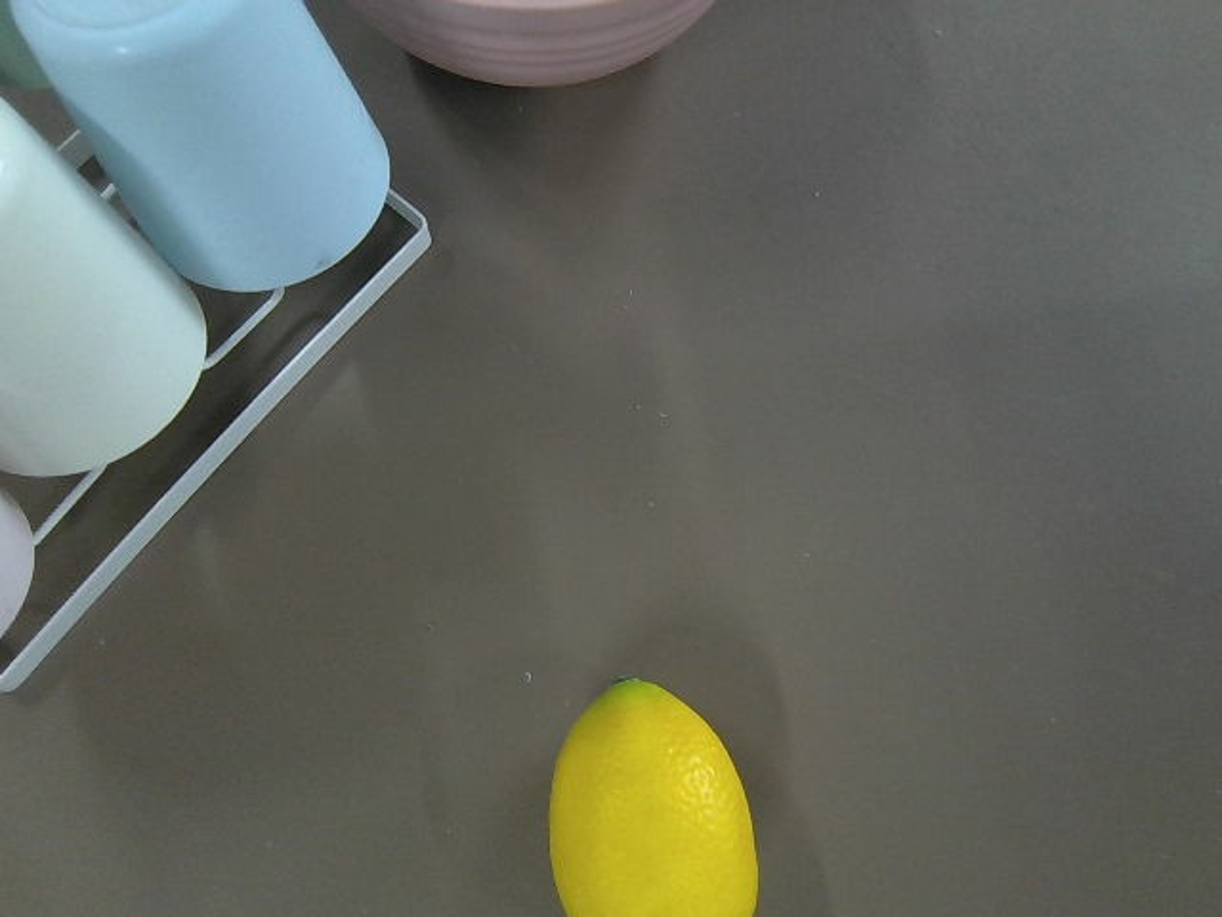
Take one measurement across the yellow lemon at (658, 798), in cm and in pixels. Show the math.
Physical span ≈ 6.1 cm
Opposite edges: (552, 798), (745, 798)
Span in the image = 745 − 552 = 193 px
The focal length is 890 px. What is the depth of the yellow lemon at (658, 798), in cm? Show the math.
Distance = focal length × physical span / span in the image = 890 × 6.1 / 193 = 28.1 cm
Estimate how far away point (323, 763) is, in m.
0.312
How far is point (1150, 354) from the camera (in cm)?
37.1
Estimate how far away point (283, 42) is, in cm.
21.5
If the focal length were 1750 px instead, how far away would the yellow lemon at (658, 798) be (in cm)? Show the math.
Distance = focal length × physical span / span in the image = 1750 × 6.1 / 193 = 55.3 cm
